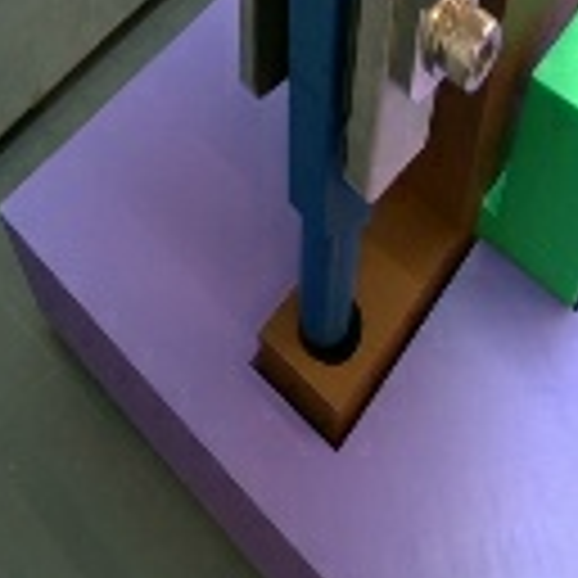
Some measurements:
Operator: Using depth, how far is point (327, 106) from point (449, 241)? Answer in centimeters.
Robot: about 9.2 centimeters
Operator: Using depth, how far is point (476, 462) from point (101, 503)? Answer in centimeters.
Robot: about 13.3 centimeters
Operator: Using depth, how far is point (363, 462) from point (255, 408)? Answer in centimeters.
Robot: about 3.3 centimeters
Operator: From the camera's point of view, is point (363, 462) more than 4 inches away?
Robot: yes
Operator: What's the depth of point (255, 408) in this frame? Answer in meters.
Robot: about 0.208 meters
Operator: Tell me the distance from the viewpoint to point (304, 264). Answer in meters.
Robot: about 0.187 meters
